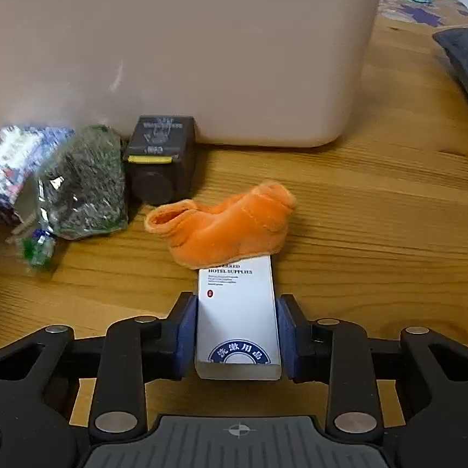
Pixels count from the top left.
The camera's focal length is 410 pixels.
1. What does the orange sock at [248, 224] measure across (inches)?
0.9 inches
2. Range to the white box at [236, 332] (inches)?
5.3 inches
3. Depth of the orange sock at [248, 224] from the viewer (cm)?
15.7 centimetres
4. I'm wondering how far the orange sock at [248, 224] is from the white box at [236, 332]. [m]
0.043 metres
